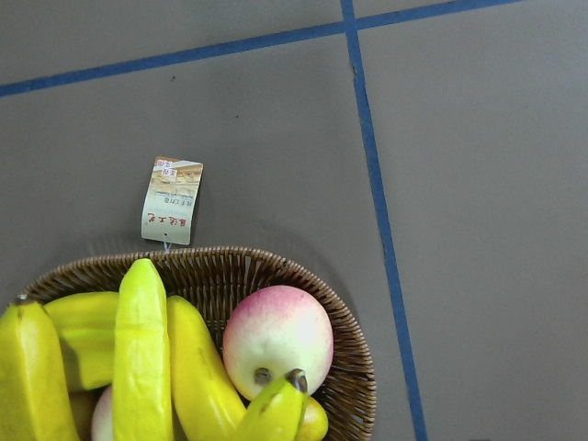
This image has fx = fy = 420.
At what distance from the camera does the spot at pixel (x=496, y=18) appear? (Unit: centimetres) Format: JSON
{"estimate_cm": 36.1}
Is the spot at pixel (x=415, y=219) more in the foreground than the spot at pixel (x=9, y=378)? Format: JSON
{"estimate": false}
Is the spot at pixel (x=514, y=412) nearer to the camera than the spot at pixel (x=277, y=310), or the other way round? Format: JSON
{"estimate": "spot at pixel (x=277, y=310)"}
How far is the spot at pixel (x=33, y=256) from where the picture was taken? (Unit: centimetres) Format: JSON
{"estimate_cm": 37.5}
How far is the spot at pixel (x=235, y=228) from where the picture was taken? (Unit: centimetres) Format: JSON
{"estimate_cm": 36.7}
